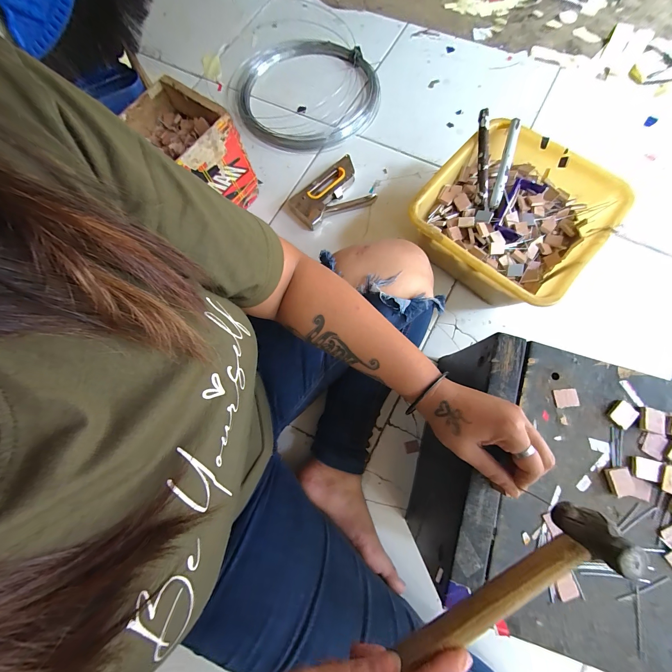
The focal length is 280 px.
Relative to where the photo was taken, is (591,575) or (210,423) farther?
(591,575)

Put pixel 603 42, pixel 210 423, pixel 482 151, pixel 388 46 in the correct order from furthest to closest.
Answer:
pixel 603 42 → pixel 388 46 → pixel 482 151 → pixel 210 423

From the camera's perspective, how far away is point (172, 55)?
2.656 ft

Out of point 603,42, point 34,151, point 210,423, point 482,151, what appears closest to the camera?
point 34,151

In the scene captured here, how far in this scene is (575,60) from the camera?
81.1 centimetres

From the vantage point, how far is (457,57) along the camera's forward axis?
0.712 m

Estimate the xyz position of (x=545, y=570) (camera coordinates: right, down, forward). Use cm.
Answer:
(12.8, 14.3, 17.2)

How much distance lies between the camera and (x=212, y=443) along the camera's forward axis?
0.626ft

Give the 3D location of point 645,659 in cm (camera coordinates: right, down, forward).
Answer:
(27.4, 28.6, 25.0)

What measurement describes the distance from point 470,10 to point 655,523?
1.540 metres

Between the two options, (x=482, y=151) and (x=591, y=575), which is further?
(x=482, y=151)

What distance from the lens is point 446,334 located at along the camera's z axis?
536mm

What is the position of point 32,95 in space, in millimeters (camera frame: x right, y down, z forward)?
(-137, -109, 128)

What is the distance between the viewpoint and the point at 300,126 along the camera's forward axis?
65.6cm

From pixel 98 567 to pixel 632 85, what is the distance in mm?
1376

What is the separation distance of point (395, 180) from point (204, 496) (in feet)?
2.195

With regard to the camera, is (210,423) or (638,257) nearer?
(210,423)

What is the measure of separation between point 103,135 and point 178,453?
0.604ft

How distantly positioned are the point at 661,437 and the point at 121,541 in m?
0.462

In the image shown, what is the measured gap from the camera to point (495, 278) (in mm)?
428

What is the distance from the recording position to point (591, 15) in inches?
34.97

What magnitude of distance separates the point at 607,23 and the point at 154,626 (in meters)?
1.626

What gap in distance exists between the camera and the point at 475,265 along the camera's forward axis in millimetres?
444
